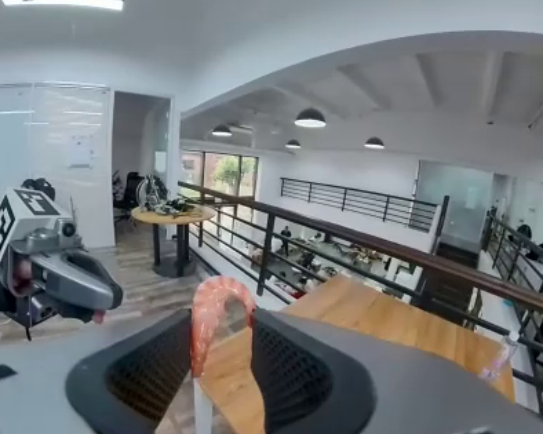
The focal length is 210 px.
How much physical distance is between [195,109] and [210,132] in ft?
10.707

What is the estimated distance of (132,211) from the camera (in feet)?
6.118

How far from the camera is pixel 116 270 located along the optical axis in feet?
6.168

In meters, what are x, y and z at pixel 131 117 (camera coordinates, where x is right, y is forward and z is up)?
(-3.366, 4.127, 2.538)

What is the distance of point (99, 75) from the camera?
5.759 feet

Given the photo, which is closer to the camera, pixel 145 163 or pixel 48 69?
pixel 48 69

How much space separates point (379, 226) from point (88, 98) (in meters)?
7.246

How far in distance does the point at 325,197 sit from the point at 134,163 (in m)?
6.104

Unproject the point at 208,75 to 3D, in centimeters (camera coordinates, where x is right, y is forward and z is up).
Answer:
(-69.1, 218.8, 175.8)

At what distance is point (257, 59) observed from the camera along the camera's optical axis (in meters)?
1.605

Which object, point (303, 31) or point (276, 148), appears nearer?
point (303, 31)

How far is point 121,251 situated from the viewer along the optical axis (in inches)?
91.31

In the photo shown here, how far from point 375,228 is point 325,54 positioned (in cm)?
595.5

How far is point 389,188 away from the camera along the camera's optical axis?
19.330 feet

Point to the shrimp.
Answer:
(219, 307)

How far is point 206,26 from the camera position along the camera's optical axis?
215.4cm

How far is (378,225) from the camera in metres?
6.220
